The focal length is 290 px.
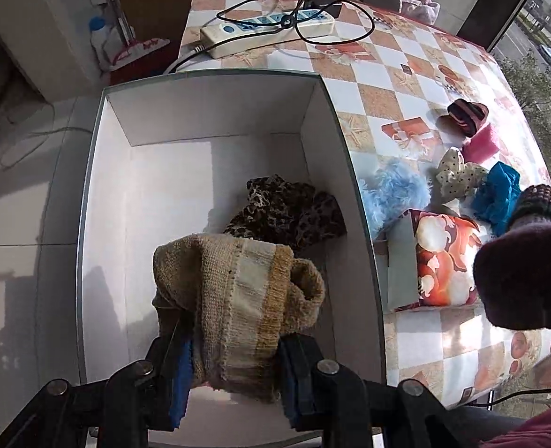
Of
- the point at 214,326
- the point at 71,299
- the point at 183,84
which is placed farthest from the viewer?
the point at 71,299

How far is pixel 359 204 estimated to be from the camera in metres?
0.20

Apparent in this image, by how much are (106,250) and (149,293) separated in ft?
0.21

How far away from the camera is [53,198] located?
31.49 inches

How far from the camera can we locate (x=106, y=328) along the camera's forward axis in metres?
0.18

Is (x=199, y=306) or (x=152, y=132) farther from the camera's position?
(x=152, y=132)

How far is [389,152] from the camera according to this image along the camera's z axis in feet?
1.15

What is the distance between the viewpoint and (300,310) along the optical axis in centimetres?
9.5

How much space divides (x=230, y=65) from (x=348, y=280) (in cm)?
32.0

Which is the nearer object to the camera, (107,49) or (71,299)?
(71,299)

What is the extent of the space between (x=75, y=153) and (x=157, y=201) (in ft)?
2.90

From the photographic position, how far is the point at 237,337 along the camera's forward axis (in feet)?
0.29

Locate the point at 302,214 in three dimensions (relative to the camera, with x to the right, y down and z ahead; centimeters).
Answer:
(2.3, -0.9, 24.9)

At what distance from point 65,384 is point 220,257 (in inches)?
2.61

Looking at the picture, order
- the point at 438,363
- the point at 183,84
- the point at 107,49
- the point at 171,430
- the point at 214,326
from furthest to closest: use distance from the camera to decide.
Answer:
the point at 107,49, the point at 438,363, the point at 183,84, the point at 214,326, the point at 171,430

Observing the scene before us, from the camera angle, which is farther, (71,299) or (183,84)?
(71,299)

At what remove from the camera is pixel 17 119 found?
0.87m

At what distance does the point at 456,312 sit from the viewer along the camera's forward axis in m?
0.29

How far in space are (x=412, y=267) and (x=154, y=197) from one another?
0.27 m

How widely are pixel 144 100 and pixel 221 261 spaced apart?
219mm

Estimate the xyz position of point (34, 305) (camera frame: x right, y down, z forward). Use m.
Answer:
(-0.791, 0.267, 0.681)

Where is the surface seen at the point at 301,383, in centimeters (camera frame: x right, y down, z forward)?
(0.9, 4.5, 7.4)

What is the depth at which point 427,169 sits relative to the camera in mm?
352
